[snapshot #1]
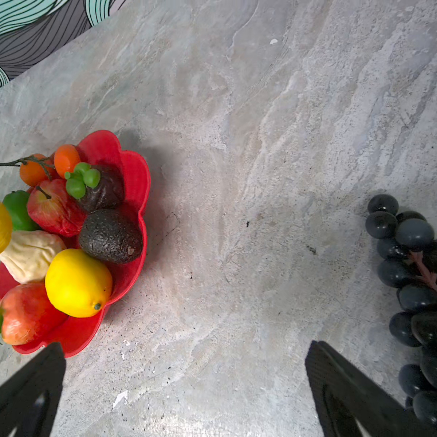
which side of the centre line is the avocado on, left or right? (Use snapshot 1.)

Left

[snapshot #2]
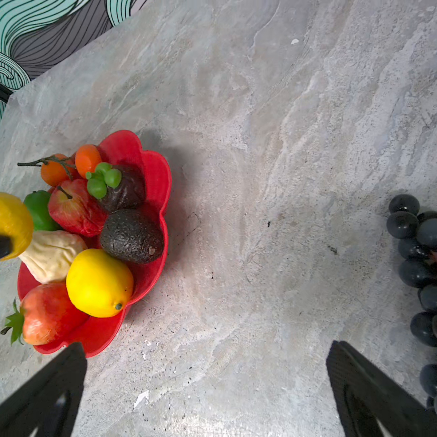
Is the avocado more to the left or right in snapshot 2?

Left

